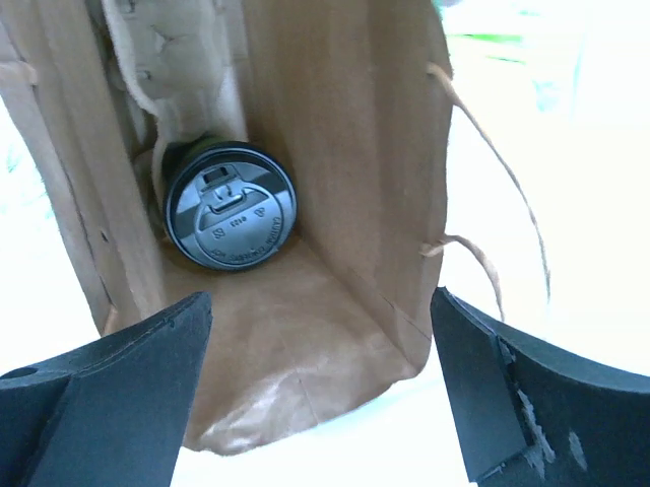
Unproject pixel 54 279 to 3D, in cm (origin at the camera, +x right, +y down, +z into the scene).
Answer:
(-25.4, 3.0, 36.9)

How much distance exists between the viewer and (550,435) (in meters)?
0.071

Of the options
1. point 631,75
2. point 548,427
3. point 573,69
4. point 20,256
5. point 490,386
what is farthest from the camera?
point 573,69

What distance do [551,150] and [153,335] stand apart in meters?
0.585

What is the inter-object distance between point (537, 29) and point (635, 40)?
0.113 m

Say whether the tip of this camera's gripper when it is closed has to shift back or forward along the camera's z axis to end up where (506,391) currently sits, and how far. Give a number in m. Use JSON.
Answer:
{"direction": "back", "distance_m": 0.061}

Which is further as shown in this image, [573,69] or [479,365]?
[573,69]

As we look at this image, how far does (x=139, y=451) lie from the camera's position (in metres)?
0.092

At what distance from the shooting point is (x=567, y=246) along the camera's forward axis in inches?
22.95

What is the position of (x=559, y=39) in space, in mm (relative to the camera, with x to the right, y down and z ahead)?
(279, -249, 470)

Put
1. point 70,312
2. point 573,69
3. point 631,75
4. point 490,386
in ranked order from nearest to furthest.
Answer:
point 490,386
point 70,312
point 631,75
point 573,69

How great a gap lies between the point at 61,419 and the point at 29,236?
35.8 cm

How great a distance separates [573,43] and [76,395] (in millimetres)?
608

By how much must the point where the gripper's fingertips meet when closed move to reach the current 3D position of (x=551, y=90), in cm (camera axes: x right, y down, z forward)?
(28.7, -21.8, 34.9)

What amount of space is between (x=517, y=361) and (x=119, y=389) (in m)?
0.085

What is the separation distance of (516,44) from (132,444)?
51.8 centimetres

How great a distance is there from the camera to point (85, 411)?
0.072 meters

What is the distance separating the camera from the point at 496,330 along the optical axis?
0.336 ft

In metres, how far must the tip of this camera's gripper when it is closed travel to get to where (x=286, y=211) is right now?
0.132

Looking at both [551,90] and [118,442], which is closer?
[118,442]

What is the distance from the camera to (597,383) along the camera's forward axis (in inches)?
2.58

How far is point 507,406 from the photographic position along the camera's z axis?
0.289ft

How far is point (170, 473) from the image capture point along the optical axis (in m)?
0.110

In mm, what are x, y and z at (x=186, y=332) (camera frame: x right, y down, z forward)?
(-43, 26, 122)

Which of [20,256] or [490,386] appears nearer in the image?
[490,386]

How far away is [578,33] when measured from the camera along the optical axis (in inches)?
18.97

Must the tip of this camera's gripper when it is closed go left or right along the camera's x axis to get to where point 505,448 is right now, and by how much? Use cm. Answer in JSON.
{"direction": "right", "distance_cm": 4.2}
